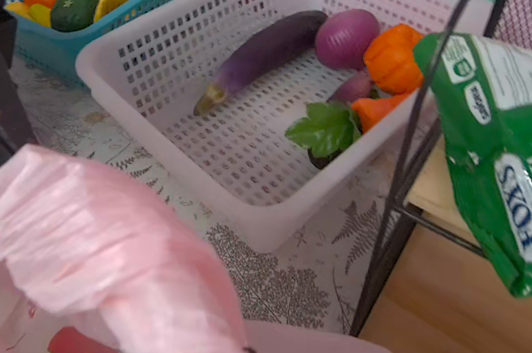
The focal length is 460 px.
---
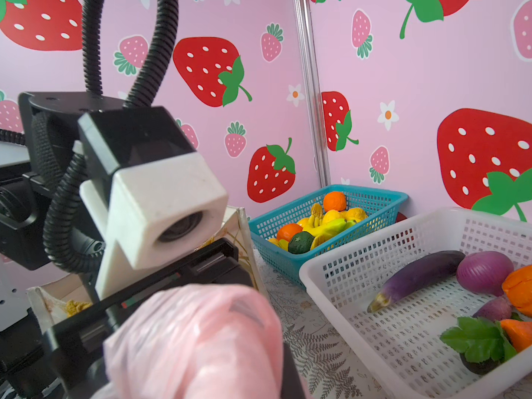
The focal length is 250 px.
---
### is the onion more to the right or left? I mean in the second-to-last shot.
right

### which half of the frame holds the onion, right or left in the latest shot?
right

